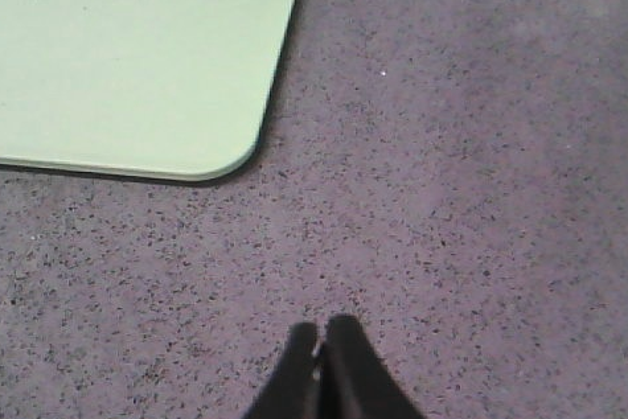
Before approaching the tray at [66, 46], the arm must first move 7 inches left and 0 inches up.
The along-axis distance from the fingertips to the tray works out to 14 inches.
